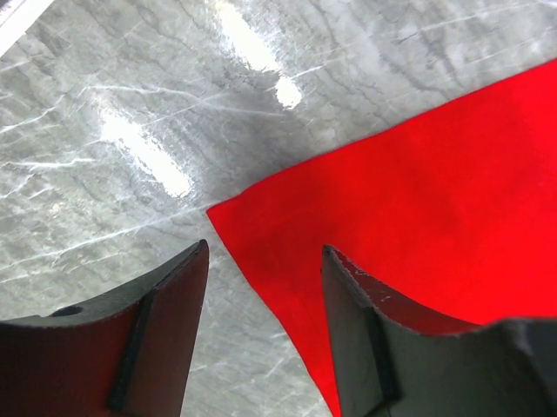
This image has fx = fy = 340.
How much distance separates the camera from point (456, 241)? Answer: About 0.211m from the camera.
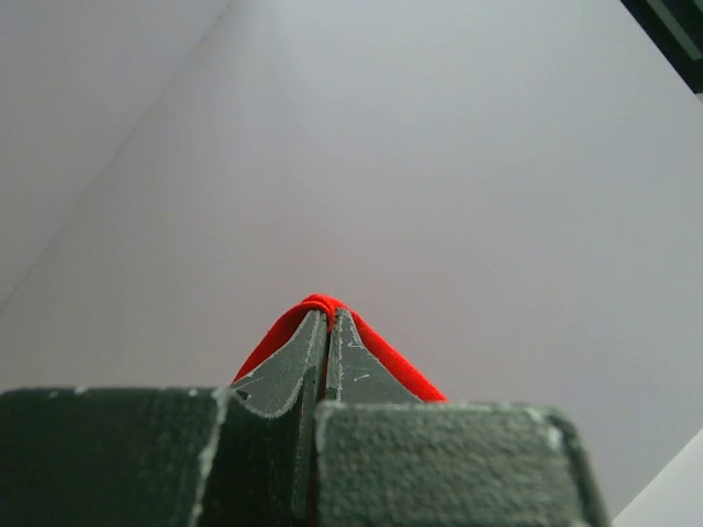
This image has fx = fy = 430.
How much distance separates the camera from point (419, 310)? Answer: About 0.753m from the camera.
